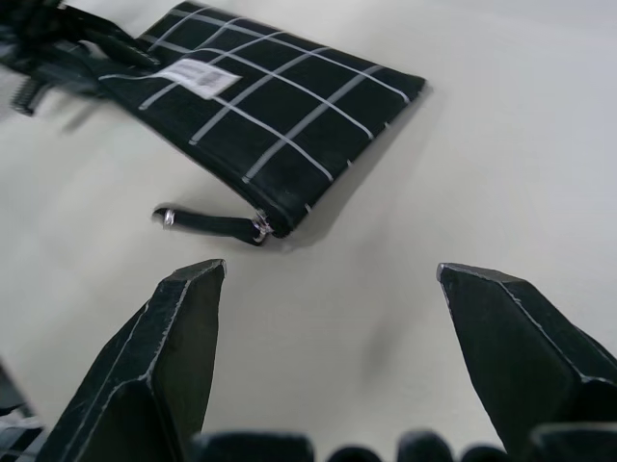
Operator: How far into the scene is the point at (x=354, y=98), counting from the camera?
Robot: 22.3 cm
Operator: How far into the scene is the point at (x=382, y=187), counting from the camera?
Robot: 21.2 cm
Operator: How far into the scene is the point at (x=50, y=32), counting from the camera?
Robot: 25.6 cm
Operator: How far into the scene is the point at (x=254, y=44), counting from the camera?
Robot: 26.4 cm
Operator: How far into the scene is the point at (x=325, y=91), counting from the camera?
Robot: 22.6 cm
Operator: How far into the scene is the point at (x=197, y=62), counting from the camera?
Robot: 25.8 cm
